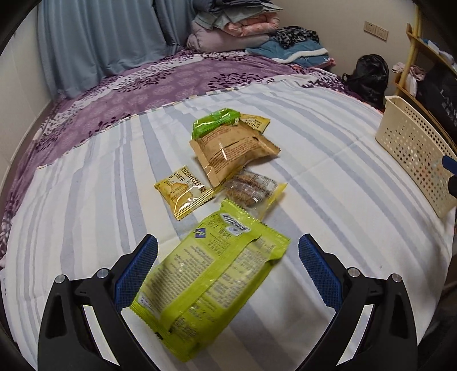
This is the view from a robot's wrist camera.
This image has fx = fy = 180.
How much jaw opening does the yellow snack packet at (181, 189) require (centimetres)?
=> 4.7cm wide.
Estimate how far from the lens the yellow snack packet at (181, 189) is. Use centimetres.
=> I'd say 20.6cm.
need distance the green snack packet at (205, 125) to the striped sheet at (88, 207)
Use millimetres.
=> Straight line: 224mm.
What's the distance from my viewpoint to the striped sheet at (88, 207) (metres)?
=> I'd say 0.214m.
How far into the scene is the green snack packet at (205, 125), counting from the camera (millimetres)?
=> I'd say 227mm.
